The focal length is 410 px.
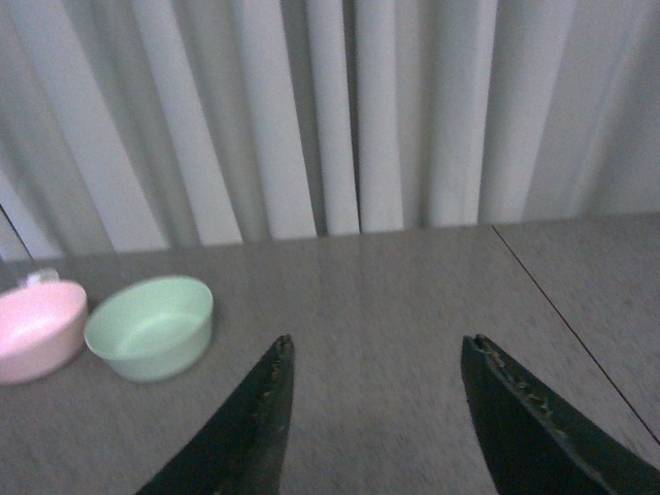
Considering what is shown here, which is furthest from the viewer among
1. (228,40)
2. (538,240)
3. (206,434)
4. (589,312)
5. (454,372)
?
(538,240)

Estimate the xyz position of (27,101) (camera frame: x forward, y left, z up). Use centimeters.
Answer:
(50.7, 37.8, 18.8)

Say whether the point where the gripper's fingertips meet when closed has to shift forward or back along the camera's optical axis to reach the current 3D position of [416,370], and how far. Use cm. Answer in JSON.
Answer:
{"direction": "forward", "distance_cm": 28.1}

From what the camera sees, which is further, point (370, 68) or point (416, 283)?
point (416, 283)

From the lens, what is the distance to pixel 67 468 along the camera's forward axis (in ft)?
1.046

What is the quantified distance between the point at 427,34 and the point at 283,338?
1.610 ft

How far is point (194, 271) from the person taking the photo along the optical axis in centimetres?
55.5

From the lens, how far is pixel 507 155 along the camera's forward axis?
1.790 ft

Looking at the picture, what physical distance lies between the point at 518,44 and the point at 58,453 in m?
0.617

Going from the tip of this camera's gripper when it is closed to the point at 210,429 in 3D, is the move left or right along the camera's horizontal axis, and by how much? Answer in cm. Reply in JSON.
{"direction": "left", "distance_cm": 2.8}

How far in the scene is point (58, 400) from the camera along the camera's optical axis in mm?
377

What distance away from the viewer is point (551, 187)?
1.879 feet

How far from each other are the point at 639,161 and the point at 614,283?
20.7 cm

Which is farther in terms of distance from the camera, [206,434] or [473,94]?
[473,94]

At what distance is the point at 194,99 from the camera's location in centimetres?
49.5

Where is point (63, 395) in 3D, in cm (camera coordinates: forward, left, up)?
(38.1, 25.0, -13.4)

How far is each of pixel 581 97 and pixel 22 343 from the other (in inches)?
27.86

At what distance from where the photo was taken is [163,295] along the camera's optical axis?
1.476 ft

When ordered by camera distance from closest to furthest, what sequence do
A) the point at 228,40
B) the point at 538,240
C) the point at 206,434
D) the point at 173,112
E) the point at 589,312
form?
the point at 206,434
the point at 589,312
the point at 228,40
the point at 173,112
the point at 538,240

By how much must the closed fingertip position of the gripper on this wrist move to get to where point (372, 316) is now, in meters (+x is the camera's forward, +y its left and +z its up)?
(0.353, -0.039, -0.048)

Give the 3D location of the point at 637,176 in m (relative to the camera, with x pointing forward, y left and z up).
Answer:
(0.574, -0.434, 0.107)

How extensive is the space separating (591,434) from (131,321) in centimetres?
44.4

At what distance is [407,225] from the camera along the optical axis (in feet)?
1.993

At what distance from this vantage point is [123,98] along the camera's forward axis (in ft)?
1.663

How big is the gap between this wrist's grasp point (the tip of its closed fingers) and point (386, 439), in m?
0.257

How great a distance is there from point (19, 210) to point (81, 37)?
0.885 ft

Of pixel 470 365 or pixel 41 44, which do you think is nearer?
pixel 470 365
